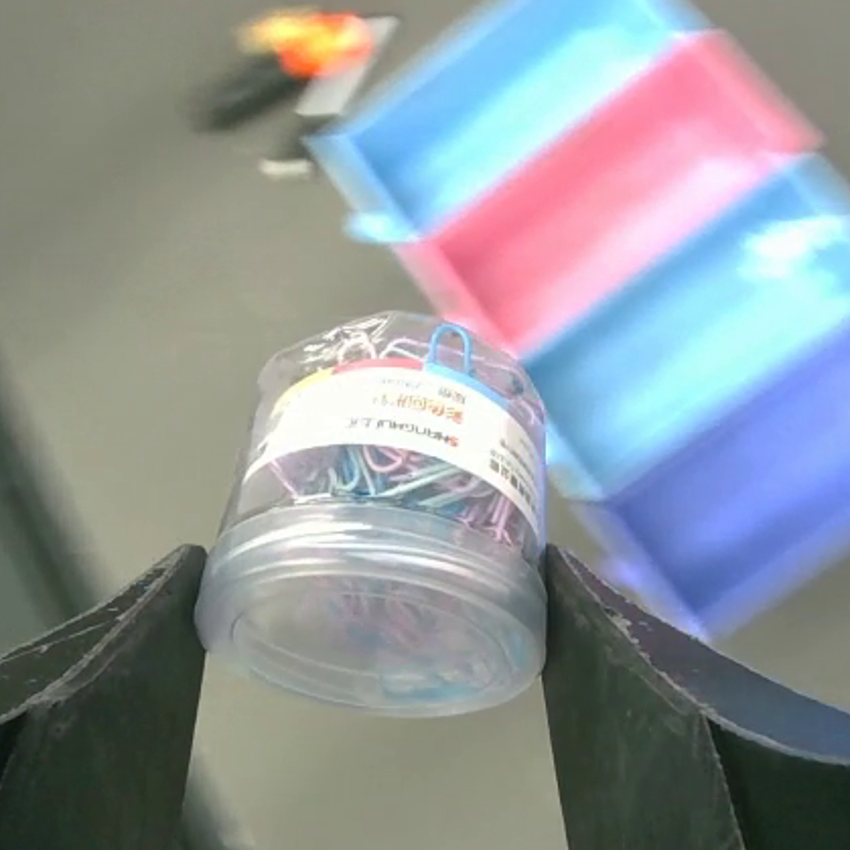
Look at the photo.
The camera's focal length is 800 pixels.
1. How wide does the paper-clip tub located at (x=378, y=493) measure, in m? Roughly is fine.
I'd put it at 0.05 m.
2. Work out how far the paper-clip tub located at (x=378, y=493) is from the camera's viewpoint. Give it in m. Roughly is fine.
Roughly 0.12 m from the viewpoint.
